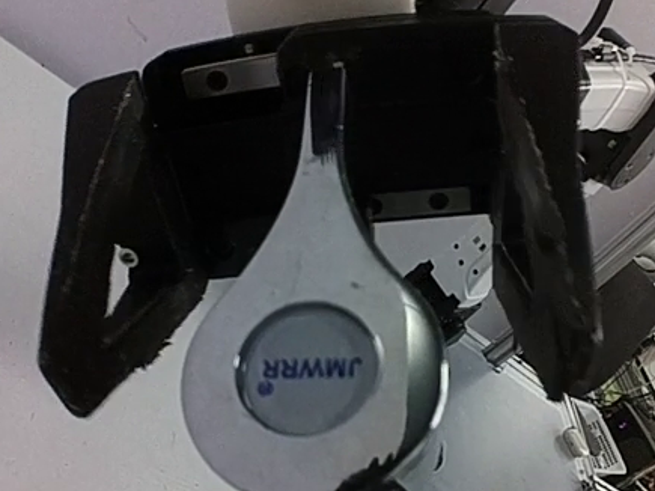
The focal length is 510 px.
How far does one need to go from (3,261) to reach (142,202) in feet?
1.180

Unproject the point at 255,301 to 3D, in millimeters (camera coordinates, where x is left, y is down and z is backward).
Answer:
(11, 9, -80)

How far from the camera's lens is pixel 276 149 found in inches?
5.60

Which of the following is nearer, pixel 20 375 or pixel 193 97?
pixel 193 97

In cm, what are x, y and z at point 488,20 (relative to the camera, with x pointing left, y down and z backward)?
(-3.8, -5.5, -11.2)

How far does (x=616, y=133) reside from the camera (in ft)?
1.220

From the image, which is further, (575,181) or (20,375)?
(20,375)

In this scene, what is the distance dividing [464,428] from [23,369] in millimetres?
538

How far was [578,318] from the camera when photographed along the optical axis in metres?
0.065

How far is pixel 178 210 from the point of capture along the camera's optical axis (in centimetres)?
13.6

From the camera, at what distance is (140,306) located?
0.378 feet

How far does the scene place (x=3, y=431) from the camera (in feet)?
0.972

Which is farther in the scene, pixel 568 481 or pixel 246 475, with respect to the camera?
pixel 568 481

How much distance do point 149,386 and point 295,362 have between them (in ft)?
1.253

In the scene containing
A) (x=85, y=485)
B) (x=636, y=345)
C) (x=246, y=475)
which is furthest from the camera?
(x=636, y=345)

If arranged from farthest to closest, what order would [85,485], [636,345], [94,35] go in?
[636,345] → [94,35] → [85,485]

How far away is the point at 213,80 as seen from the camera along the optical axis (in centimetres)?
13.5

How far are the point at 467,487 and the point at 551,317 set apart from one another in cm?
57.6

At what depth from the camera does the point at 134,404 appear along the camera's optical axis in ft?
1.266

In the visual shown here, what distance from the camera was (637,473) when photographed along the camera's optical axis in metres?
1.970

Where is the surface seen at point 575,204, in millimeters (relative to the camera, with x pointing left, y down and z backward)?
(-40, -7, -75)

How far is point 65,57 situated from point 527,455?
90.3 centimetres

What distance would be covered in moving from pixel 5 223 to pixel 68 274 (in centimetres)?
42.4
